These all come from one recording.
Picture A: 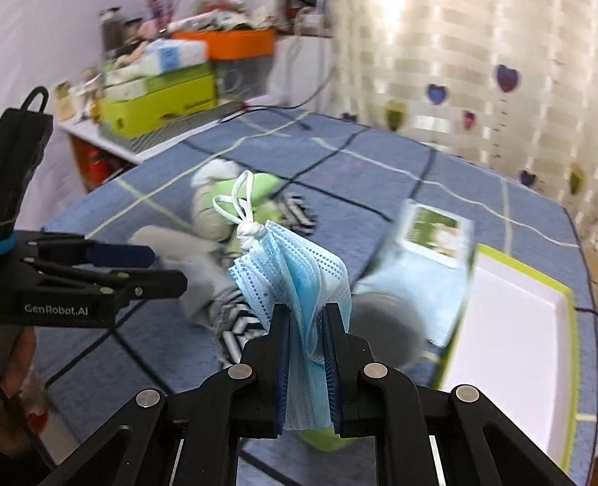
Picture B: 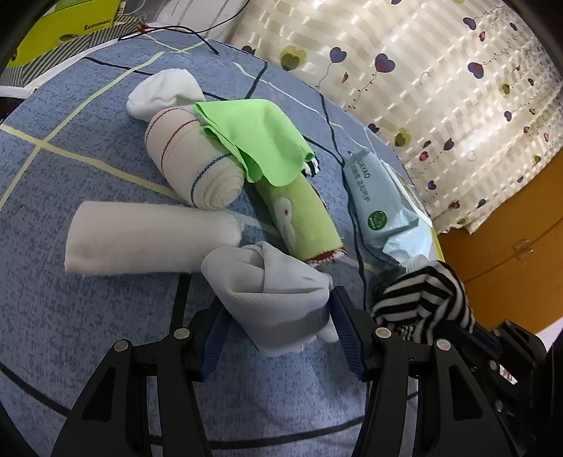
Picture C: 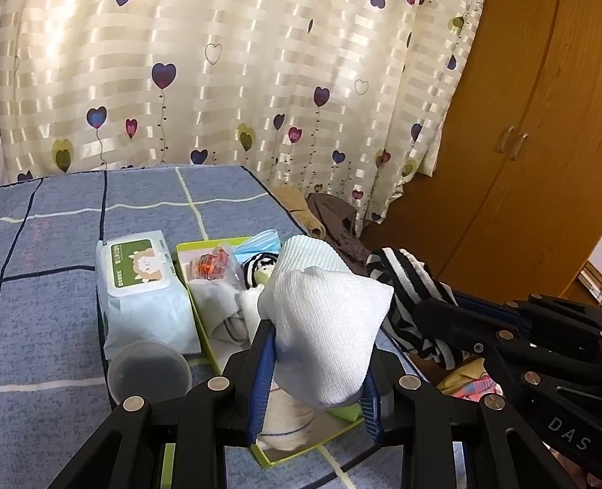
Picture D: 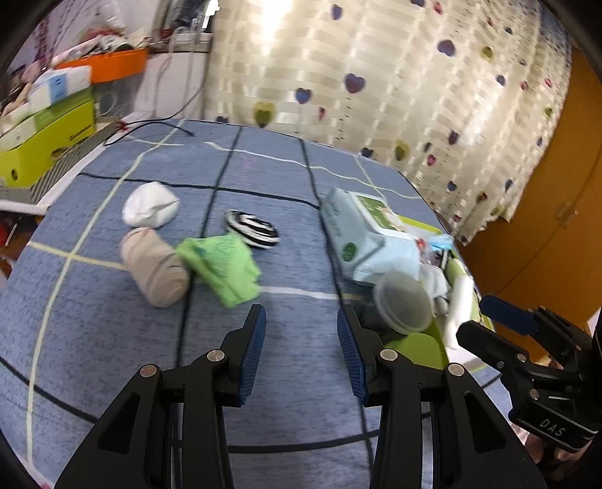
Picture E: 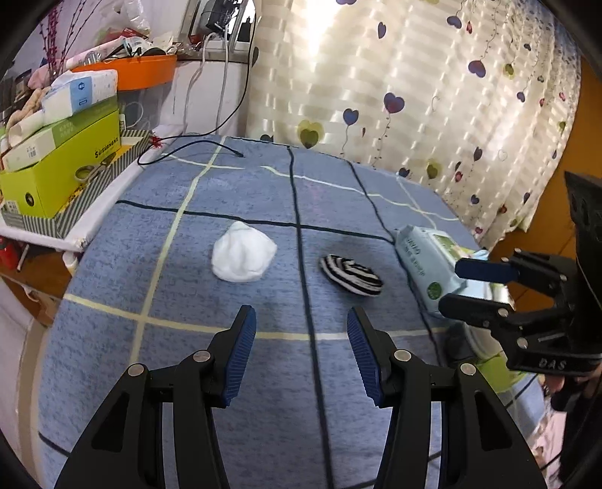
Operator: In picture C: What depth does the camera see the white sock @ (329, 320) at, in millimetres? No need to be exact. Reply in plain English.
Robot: Somewhere near 91 mm.
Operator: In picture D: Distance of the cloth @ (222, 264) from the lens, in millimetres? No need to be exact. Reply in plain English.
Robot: 216 mm, roughly.
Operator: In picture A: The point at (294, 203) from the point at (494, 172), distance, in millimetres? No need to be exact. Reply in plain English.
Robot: Roughly 467 mm in a straight line.
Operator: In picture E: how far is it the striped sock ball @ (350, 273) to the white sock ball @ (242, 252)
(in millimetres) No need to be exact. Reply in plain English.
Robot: Roughly 122 mm in a straight line.
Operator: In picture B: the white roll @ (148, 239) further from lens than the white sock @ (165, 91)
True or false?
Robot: false
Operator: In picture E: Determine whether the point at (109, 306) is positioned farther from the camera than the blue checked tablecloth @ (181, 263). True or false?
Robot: false
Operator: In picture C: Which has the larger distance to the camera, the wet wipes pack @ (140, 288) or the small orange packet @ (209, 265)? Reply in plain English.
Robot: The small orange packet, by depth.
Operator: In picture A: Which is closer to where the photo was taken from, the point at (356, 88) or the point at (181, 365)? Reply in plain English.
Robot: The point at (181, 365) is closer to the camera.
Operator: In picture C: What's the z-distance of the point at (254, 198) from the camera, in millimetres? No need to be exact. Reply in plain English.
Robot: Approximately 563 mm.
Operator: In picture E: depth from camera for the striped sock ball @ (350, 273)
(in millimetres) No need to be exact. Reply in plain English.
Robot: The depth is 255 mm.
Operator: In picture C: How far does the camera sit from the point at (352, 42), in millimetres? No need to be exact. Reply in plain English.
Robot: The camera is 687 mm from the point at (352, 42).
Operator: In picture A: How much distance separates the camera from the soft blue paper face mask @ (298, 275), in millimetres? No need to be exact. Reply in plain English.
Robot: It's about 124 mm away.
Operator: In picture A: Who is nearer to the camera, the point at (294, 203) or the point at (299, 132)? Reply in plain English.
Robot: The point at (294, 203) is closer.
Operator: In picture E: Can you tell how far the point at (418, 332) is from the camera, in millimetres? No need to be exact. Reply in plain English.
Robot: Its depth is about 250 mm.
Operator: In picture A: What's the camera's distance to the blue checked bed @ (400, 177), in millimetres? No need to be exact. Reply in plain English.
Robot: I'd estimate 478 mm.
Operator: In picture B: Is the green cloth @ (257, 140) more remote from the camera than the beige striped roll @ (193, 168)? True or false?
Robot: true
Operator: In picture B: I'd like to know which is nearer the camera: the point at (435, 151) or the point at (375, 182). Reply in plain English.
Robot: The point at (375, 182) is nearer.
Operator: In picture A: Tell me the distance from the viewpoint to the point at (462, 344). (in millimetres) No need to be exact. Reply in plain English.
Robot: I'd estimate 251 mm.
